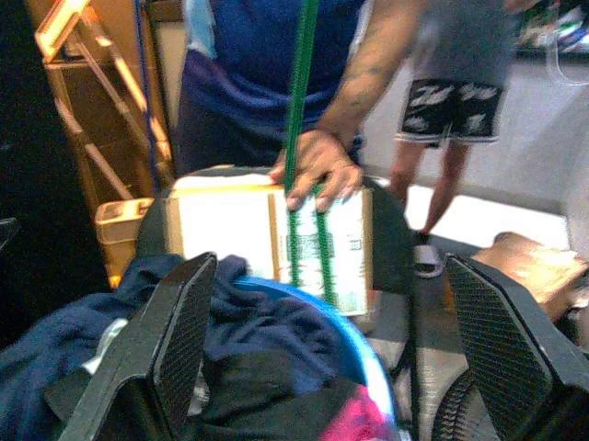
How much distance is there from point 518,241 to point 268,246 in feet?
3.270

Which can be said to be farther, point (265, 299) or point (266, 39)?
point (266, 39)

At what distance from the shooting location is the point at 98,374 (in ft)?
0.210

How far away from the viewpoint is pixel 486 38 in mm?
968

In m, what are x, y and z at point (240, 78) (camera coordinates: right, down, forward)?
(-0.088, -0.224, 0.600)

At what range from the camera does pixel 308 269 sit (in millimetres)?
408

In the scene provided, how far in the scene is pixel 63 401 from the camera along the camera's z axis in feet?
0.656

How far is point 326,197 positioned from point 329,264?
7.4 cm

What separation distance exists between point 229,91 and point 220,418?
1.655 ft

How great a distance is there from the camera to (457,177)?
118.0 centimetres

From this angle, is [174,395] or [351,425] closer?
[174,395]

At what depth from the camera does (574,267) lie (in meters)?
0.969

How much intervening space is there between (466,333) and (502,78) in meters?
1.124

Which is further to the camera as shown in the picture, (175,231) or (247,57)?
(247,57)

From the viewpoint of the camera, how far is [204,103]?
25.24 inches

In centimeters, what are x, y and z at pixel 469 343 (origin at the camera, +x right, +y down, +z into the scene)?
(4.6, 3.4, 9.7)

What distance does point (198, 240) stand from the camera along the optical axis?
41.2cm

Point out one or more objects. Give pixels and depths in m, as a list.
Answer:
- cardboard box [266,230]: 0.409 m
